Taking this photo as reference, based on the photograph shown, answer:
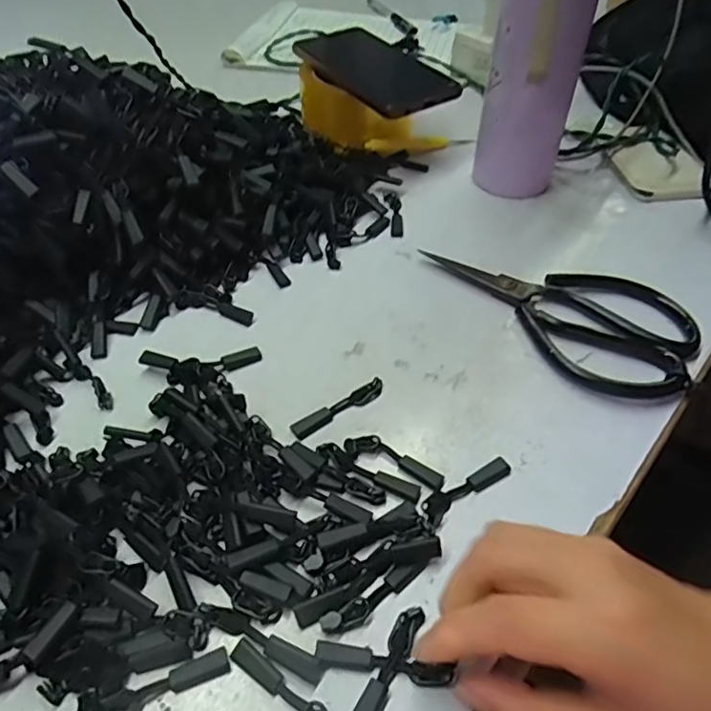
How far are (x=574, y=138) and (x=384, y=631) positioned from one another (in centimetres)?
44.3

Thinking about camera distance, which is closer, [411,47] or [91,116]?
[91,116]

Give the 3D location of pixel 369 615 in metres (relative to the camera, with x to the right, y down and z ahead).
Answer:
(0.006, 0.114, 0.252)

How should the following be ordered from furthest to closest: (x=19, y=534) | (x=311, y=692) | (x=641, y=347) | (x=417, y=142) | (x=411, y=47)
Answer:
(x=411, y=47) → (x=417, y=142) → (x=641, y=347) → (x=19, y=534) → (x=311, y=692)

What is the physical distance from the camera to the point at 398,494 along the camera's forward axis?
288mm

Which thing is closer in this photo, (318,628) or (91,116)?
(318,628)

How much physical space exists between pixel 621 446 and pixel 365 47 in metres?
0.415

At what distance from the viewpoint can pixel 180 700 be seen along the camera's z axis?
23.0 cm

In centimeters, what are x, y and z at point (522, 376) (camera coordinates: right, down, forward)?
(10.0, 1.3, 34.3)

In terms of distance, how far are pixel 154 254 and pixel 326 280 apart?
11.6cm

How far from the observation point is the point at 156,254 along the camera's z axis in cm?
37.7

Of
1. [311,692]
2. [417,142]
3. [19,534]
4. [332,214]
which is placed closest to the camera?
[311,692]

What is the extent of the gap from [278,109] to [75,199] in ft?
0.895

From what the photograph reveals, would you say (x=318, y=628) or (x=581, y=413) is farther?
(x=581, y=413)

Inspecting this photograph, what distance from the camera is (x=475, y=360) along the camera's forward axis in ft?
1.148

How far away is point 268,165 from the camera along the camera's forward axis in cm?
41.3

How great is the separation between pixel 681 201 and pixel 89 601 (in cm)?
48.9

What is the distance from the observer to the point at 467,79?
23.55 inches

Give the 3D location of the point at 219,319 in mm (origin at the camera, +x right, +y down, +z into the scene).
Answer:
(-89, -24, 376)

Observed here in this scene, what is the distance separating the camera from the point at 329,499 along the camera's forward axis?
0.281 meters

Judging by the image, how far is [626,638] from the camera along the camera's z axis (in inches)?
7.03

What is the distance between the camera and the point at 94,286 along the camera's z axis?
37.1 centimetres
